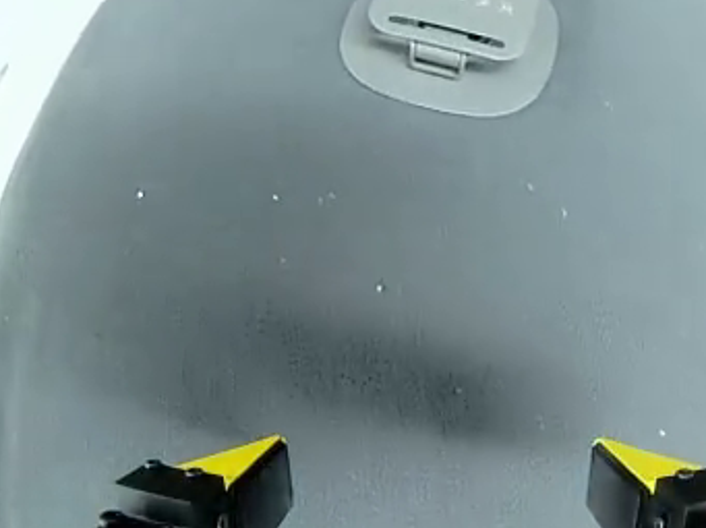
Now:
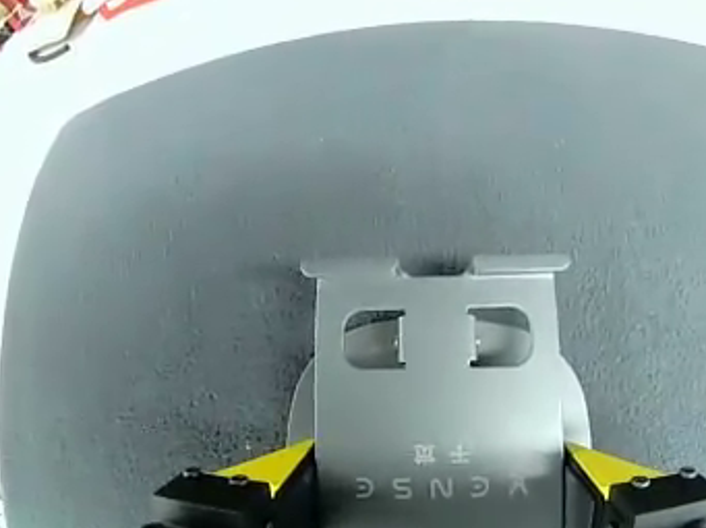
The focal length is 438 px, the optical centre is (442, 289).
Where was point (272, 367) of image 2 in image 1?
out of view
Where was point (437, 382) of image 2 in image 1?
out of view
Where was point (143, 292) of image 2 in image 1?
out of view
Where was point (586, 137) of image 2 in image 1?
out of view
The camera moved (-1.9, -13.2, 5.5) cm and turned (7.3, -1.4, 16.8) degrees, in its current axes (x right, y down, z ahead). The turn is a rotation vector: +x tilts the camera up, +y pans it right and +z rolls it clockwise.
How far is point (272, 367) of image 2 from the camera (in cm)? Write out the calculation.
In image 1: out of view, so can't triangulate
Depth by eye ≈ 11.7 cm
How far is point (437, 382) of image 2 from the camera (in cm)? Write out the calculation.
In image 1: out of view, so can't triangulate
Depth by eye ≈ 9.8 cm
